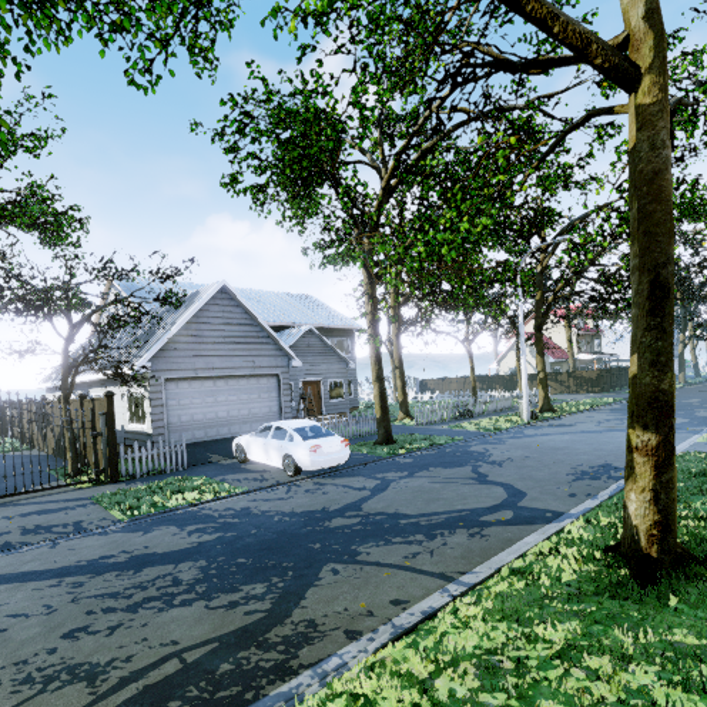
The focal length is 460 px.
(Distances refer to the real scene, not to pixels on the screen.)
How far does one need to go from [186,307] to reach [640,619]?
17.2m

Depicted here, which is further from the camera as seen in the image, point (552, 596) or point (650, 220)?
point (650, 220)

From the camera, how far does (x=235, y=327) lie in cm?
1833

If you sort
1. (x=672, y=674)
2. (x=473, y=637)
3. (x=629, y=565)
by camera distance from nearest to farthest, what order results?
(x=672, y=674), (x=473, y=637), (x=629, y=565)

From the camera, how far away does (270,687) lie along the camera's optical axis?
151 inches

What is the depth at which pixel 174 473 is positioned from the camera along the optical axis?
45.1ft

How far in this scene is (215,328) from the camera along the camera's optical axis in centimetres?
1772

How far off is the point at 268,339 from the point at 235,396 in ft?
9.33

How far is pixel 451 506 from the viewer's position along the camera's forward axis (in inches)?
355

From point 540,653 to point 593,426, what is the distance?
702 inches

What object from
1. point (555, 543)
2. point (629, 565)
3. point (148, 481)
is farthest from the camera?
point (148, 481)

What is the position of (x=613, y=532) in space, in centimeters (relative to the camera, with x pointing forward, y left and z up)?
(679, -392, -272)

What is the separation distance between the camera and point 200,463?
15116mm

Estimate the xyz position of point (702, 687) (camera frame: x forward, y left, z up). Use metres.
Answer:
(3.43, -2.71, -2.61)

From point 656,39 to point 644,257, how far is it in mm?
2737

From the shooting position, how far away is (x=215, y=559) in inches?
269

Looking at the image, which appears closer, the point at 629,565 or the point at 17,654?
the point at 17,654

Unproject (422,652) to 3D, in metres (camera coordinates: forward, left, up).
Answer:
(4.21, -0.66, -2.89)

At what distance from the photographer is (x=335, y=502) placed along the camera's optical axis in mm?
9811

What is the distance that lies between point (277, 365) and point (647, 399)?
50.9 ft

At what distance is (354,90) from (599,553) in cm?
976

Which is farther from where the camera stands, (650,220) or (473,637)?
(650,220)

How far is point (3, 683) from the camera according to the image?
4.03m
